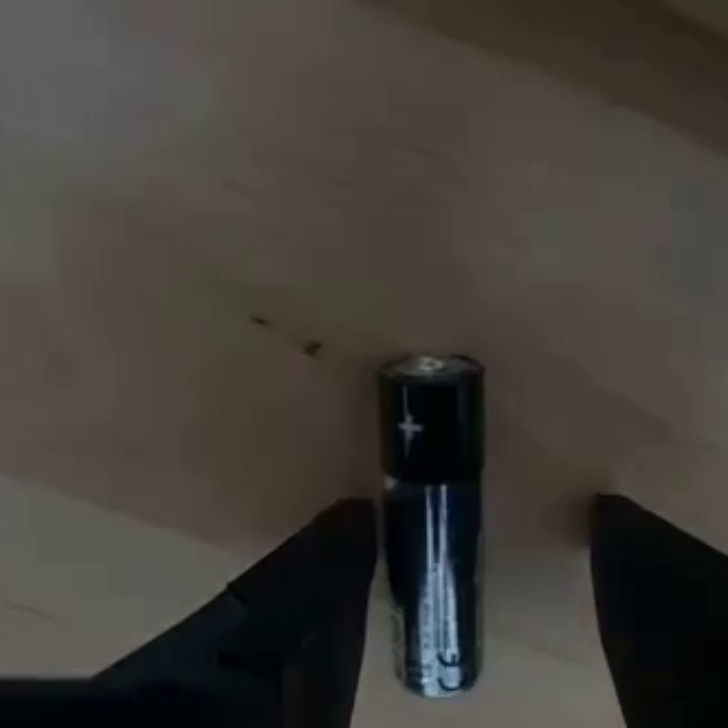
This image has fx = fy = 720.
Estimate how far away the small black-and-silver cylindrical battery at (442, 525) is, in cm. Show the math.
Actual size ≈ 1.3 cm
Opposite edges: (383, 525), (480, 525)
Size in pixels = 480 − 383 = 97 px
Distance = focal length × actual size / size in pixels = 720 × 1.3 / 97 = 9.6 cm
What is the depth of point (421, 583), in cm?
9.9
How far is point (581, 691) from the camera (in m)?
0.117
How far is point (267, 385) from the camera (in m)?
0.098
